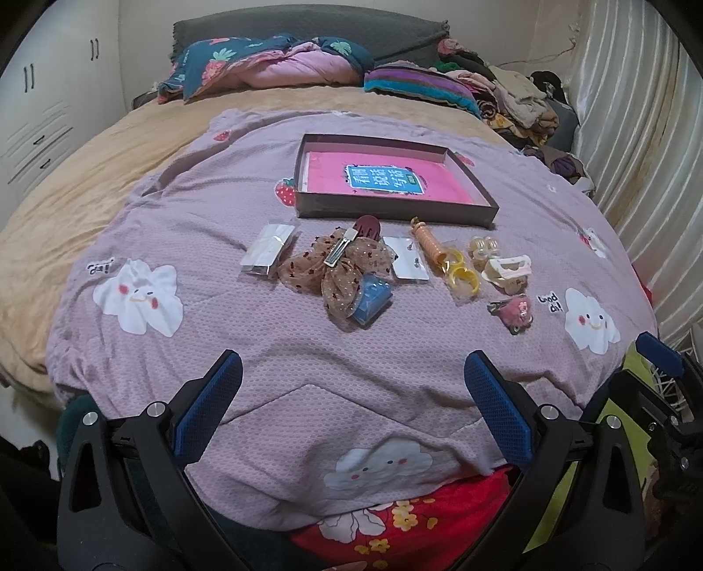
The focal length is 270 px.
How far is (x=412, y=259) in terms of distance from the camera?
0.299 metres

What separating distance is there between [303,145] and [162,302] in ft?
1.211

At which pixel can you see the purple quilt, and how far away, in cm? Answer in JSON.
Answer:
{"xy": [308, 365], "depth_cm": 21.6}

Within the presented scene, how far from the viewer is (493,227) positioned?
0.385m

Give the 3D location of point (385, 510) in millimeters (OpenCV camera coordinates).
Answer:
(38, 255, 218)

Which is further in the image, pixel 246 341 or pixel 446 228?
pixel 446 228

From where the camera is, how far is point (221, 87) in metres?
0.974

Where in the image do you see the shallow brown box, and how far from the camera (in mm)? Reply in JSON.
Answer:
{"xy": [396, 210], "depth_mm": 351}

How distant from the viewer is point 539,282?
1.025 feet

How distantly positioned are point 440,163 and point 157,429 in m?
0.611

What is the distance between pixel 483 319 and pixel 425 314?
68 mm

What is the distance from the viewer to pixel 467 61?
4.325ft

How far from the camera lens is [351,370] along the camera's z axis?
21.5 cm

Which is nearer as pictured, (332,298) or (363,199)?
(332,298)

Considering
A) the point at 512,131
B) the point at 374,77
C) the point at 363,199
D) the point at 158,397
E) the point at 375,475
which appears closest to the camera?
the point at 158,397

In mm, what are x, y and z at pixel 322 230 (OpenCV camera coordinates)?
(-36, -62, 328)

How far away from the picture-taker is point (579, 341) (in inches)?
10.09

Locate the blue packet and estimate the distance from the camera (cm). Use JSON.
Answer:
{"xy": [374, 298], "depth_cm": 24.7}

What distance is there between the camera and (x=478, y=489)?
0.759 feet

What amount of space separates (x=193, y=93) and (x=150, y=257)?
3.986ft

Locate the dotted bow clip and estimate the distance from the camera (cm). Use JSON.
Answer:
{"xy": [338, 263], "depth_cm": 24.6}
